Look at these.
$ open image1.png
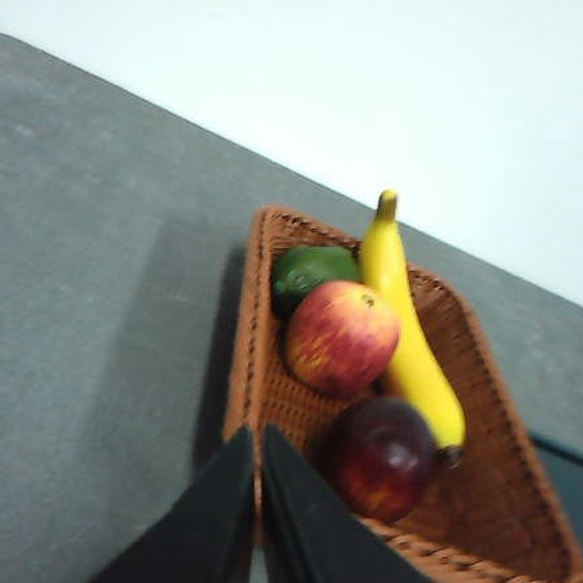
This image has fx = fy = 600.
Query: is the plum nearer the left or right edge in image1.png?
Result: Right.
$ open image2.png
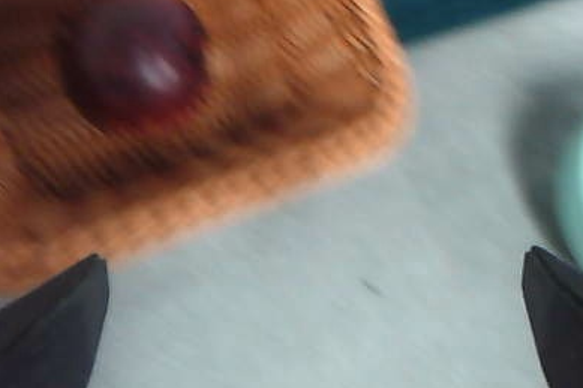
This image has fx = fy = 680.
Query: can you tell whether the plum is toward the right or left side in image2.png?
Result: Left.
